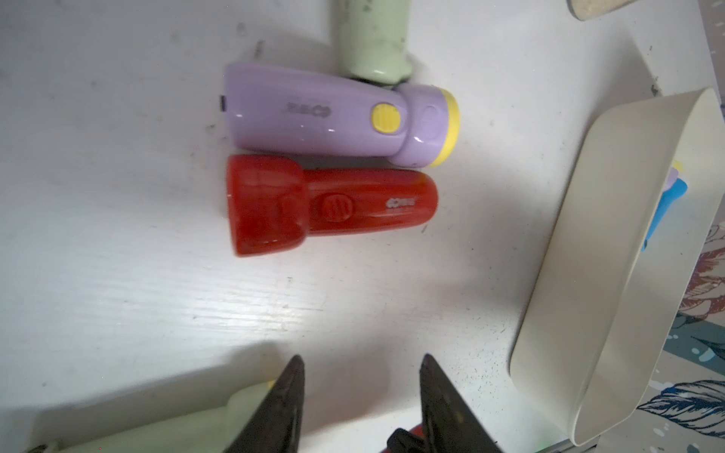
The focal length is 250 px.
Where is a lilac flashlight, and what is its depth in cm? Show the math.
Location: (333, 114)
Edges: (221, 101), (447, 132)
Apparent size = √((447 - 221)² + (132 - 101)²) = 228 px
Physical size ≈ 11.1 cm
Depth = focal length · physical size / apparent size = 250 · 11.1 / 228 = 12.2 cm
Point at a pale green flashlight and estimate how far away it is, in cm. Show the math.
Location: (372, 38)
Edges: (337, 42), (406, 42)
Apparent size = 406 - 337 = 69 px
Physical size ≈ 3.6 cm
Depth = focal length · physical size / apparent size = 250 · 3.6 / 69 = 13.0 cm
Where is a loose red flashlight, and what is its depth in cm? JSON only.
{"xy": [333, 203], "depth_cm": 12.4}
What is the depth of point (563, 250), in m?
0.287
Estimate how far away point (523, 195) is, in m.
0.265
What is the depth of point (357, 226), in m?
0.136
